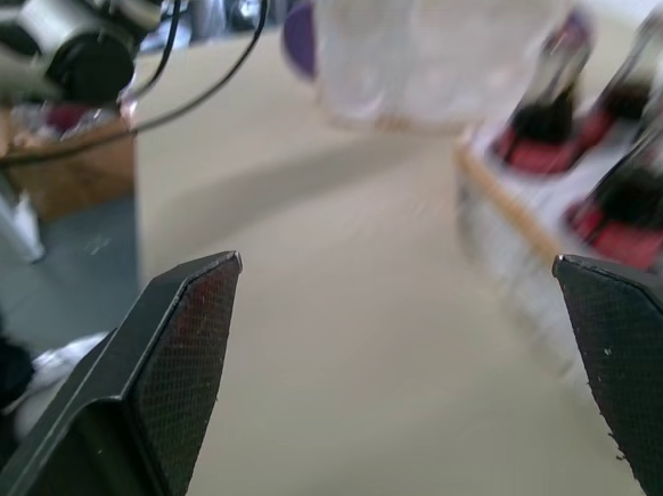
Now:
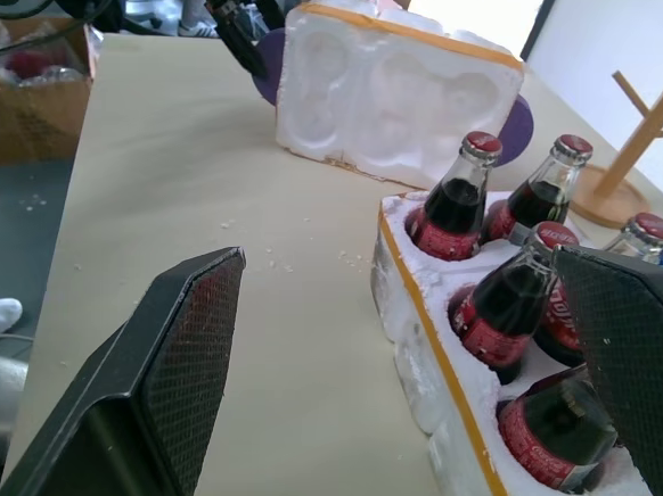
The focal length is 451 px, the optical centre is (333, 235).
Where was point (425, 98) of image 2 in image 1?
[471, 32]
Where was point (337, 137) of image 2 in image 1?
[385, 96]
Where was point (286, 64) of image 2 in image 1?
[320, 32]
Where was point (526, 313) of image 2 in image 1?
[658, 207]
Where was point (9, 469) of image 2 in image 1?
hidden
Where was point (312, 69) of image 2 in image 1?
[348, 31]
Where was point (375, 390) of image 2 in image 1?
[493, 335]
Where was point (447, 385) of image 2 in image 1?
hidden
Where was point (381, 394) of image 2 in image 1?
[500, 338]
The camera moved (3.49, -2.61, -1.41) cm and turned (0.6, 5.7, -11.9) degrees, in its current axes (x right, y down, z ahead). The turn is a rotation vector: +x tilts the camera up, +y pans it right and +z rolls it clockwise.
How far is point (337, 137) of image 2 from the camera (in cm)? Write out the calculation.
In image 1: (385, 96)
Lens distortion: small
Without the rotation = (385, 96) rotated by (-0.6, -5.7, 11.9) degrees = (367, 111)
Disparity in x = 367 - 337 = 30 px
Pixels from centre = 367 - 333 = 34 px
Depth = (focal length * move right - pixels from centre * move ahead) / disparity = (451 * 3.49 - 34 * (-1.41)) / 30 = (1573.99 - (-47.94)) / 30 = 1621.93 / 30 = 54.1 cm
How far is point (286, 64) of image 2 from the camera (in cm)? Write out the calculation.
In image 1: (320, 32)
Lens distortion: small
Without the rotation = (320, 32) rotated by (-0.6, -5.7, 11.9) degrees = (317, 34)
Disparity in x = 317 - 286 = 31 px
Pixels from centre = 317 - 333 = -16 px
Depth = (focal length * move right - pixels from centre * move ahead) / disparity = (451 * 3.49 - (-16) * (-1.41)) / 31 = (1573.99 - 22.56) / 31 = 1551.43 / 31 = 50.0 cm
